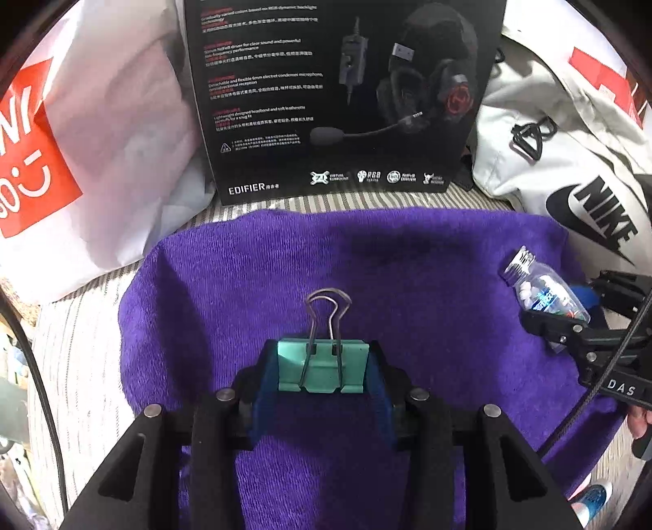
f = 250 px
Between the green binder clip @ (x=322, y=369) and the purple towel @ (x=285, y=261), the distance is 6 cm.
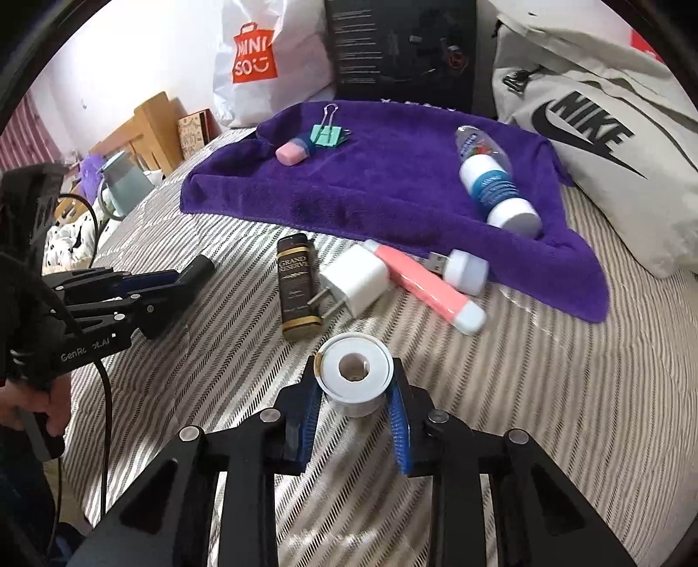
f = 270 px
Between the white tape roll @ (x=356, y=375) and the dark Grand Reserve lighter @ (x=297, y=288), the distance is 7 cm.
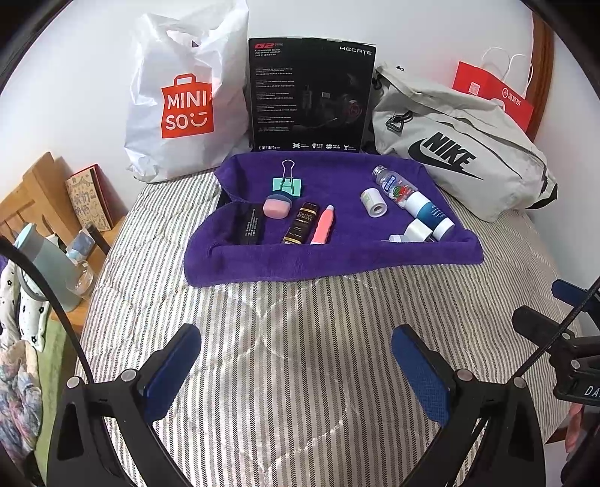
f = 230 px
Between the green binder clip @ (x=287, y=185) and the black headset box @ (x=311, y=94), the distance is 18 cm.
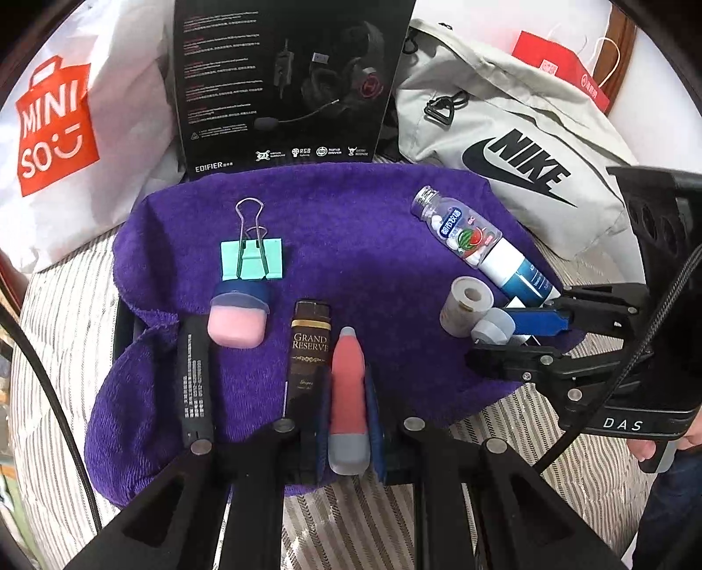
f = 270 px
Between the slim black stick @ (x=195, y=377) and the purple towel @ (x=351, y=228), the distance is 16 cm.
